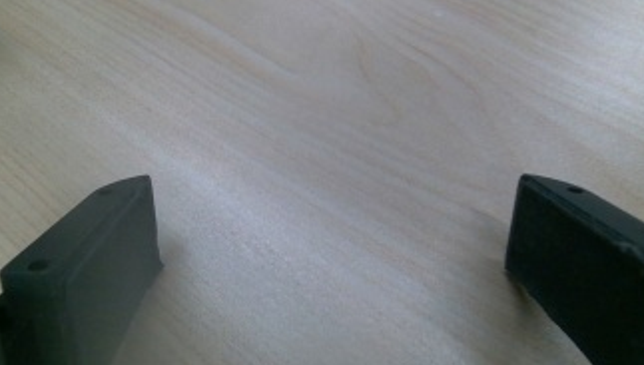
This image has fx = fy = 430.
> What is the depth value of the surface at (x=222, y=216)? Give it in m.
0.107
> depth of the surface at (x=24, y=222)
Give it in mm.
103
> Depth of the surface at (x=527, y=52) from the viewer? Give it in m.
0.136
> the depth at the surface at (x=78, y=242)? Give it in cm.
5.9
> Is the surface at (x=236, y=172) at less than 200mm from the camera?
yes
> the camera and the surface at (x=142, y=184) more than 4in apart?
no
